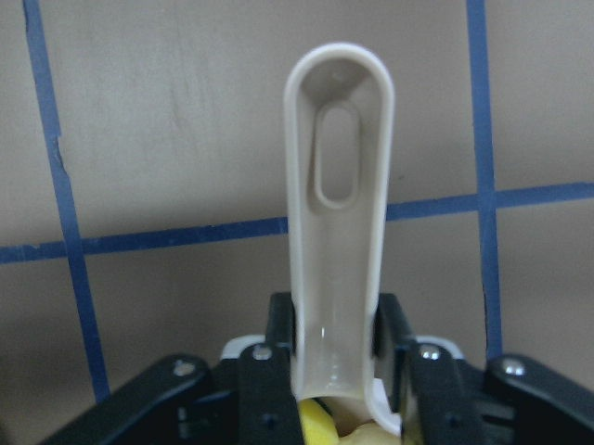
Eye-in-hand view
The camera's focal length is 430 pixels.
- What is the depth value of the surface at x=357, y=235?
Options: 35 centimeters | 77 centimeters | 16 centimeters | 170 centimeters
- 16 centimeters
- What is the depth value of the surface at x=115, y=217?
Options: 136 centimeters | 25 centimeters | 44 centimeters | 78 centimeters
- 25 centimeters
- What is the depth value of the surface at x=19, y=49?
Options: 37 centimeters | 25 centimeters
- 25 centimeters
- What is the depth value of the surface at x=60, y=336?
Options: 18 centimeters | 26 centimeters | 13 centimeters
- 26 centimeters
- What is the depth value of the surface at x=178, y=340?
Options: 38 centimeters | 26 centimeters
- 26 centimeters
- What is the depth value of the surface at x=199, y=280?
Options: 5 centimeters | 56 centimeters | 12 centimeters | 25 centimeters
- 25 centimeters
